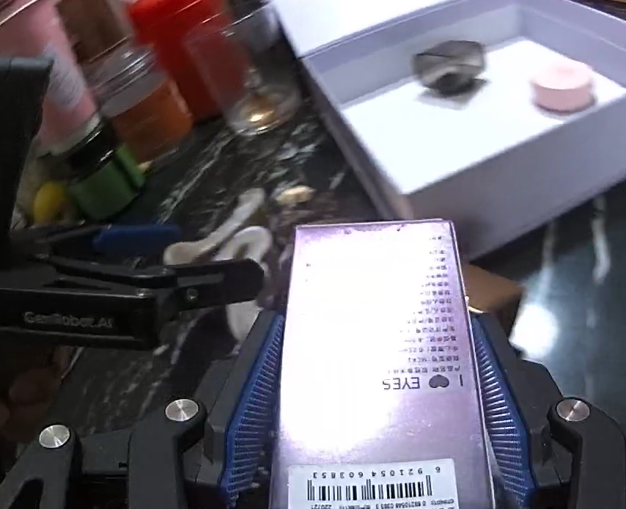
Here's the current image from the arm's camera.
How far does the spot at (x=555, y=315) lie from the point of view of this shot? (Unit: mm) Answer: 188 millimeters
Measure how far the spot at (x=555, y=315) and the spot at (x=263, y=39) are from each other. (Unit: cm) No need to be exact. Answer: 31 centimeters
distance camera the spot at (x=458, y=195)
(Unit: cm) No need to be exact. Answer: 20 centimeters
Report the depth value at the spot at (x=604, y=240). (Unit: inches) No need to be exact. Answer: 8 inches
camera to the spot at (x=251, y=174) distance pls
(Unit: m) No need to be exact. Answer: 0.36 meters
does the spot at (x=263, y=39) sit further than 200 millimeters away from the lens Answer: Yes
